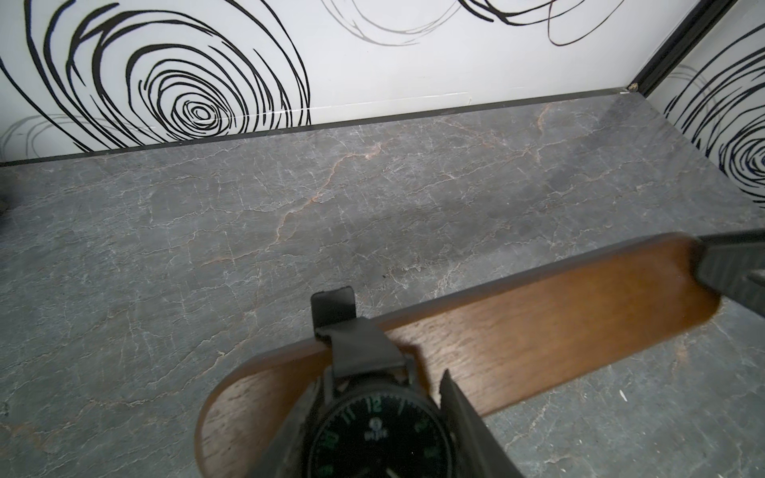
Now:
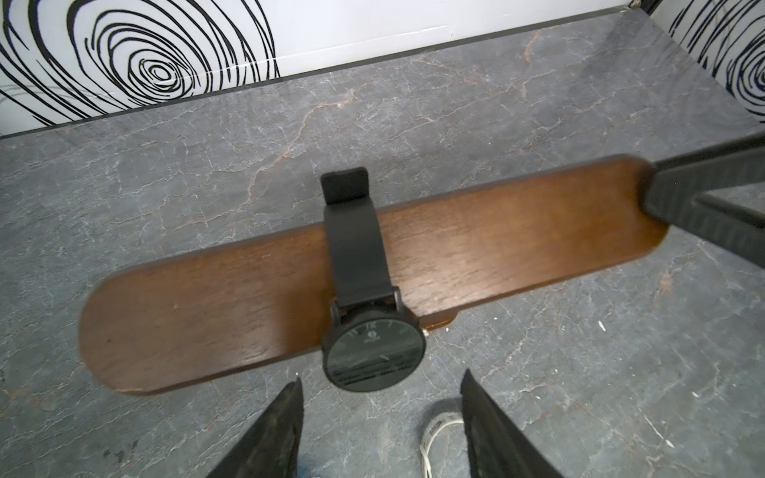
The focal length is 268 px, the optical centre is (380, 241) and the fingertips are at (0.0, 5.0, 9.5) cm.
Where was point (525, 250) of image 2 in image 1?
[577, 337]
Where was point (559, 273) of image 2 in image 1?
[606, 359]
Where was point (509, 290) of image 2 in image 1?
[549, 385]
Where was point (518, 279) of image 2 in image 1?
[563, 370]
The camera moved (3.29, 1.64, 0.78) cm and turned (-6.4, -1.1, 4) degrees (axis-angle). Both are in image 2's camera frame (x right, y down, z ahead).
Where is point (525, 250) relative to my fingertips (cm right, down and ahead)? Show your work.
In image 1: (577, 337)
Lens distortion: small
Corrected for the turn = (577, 337) rotated by (6.4, 1.1, -4) degrees = (584, 292)
Disparity in x = 584 - 525 = 59 px
Pixels from centre = 584 - 380 = 204 px
Depth = (focal length * move right - pixels from centre * move ahead) / disparity = (268 * 3.29 - 204 * 0.78) / 59 = (881.72 - 159.12) / 59 = 722.6 / 59 = 12.2 cm
Right of the camera = (x - centre x) * depth / focal length = (525 - 380) * 12.2 / 268 = 6.6 cm
Down from the camera = (y - centre y) * depth / focal length = (250 - 241) * 12.2 / 268 = 0.4 cm
From the fingertips = (right, down, depth) - fingertips = (6.6, 0.4, 12.2) - (0.0, 5.0, 9.5) = (6.6, -4.6, 2.7) cm
If I closed now, would that point be between the fingertips? no
